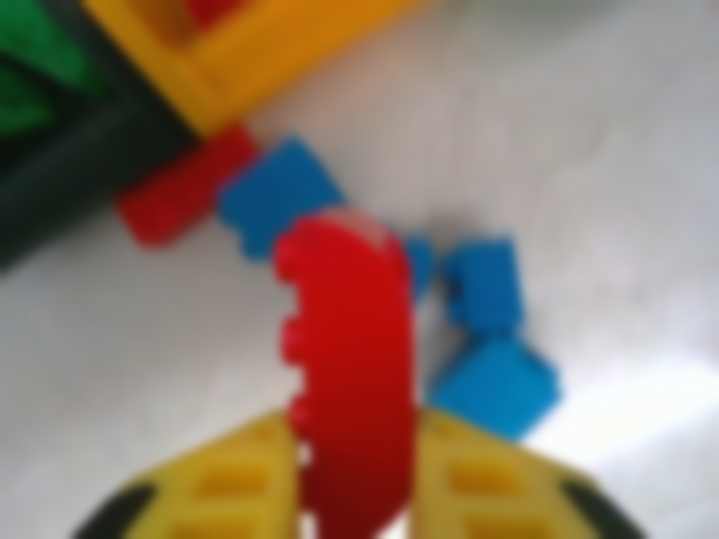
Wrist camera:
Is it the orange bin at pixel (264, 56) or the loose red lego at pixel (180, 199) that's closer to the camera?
the orange bin
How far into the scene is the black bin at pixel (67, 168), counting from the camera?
Roughly 6.4 inches.
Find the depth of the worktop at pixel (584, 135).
I'd estimate 6.9 inches.
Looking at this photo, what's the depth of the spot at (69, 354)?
Roughly 8.3 inches.
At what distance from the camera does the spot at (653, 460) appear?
6.8 inches, roughly.
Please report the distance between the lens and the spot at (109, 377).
8.2 inches from the camera.
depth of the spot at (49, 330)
The camera is 8.3 inches from the spot at (49, 330).
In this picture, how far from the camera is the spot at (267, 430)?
The camera is 3.1 inches from the spot at (267, 430).
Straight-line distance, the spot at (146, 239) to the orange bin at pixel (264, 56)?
Somewhere around 3.5 inches.
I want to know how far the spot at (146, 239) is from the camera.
It's roughly 7.2 inches from the lens.
